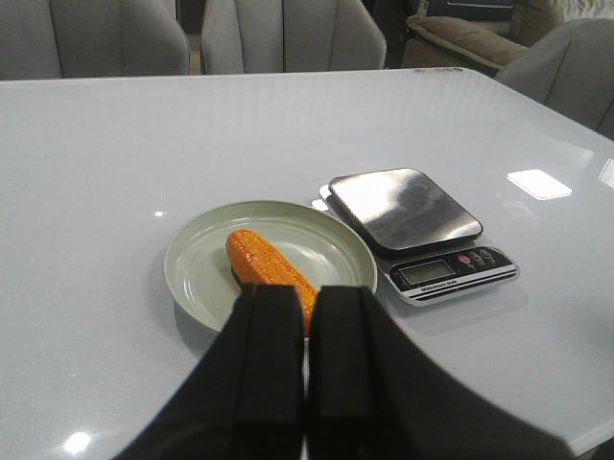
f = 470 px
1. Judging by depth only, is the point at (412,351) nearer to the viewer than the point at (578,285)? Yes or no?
Yes
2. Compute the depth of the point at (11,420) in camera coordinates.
0.321 metres
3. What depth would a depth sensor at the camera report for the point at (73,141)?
0.636 metres
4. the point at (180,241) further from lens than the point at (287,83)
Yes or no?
No
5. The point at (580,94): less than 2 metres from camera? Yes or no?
Yes
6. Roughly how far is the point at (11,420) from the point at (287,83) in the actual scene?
0.723 metres
